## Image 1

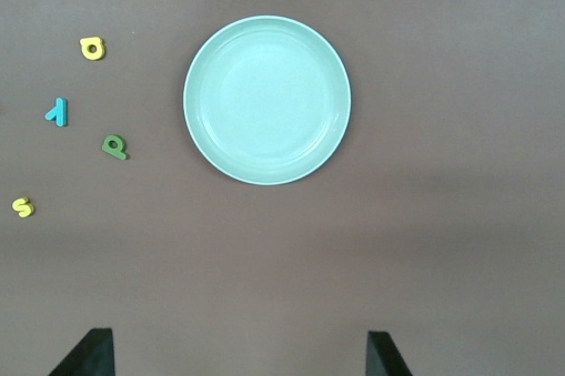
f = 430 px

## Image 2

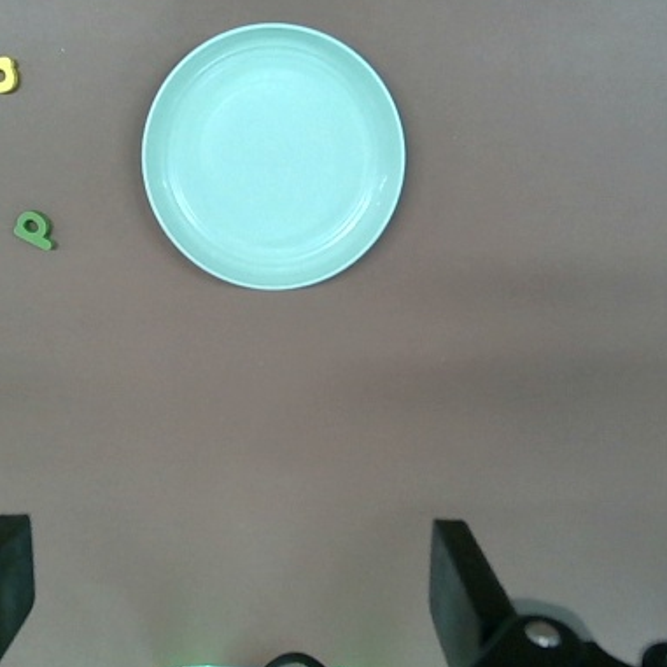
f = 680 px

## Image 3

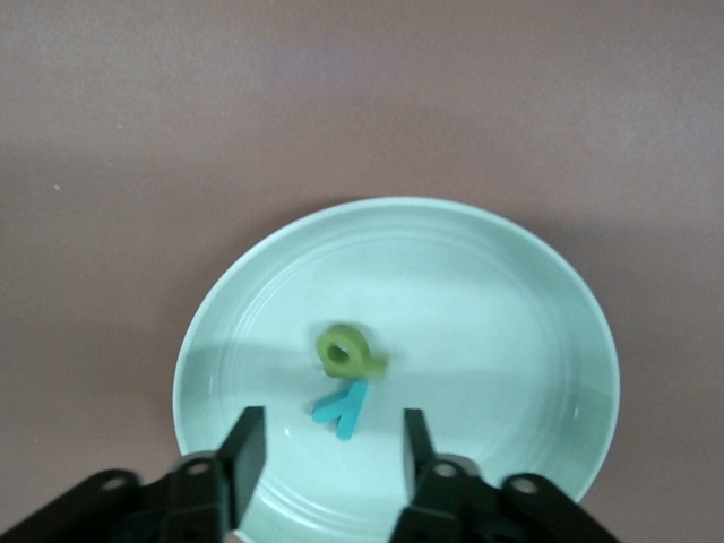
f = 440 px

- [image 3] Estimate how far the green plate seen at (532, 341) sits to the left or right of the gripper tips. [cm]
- Lining my fingers up with the green plate seen at (532, 341) takes a sideways move of 9 centimeters to the right.
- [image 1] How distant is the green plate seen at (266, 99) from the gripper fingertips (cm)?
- The green plate seen at (266, 99) sits 40 centimeters from the gripper's fingertips.
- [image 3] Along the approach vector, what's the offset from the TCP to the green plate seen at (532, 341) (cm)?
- Looking down the gripper's axis, the fingertips are behind the green plate seen at (532, 341) by 4 centimeters.
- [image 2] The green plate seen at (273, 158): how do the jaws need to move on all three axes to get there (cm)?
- The displacement from the fingertips to the green plate seen at (273, 158) in the end-effector frame is 1 centimeter to the right, 12 centimeters up and 38 centimeters forward.
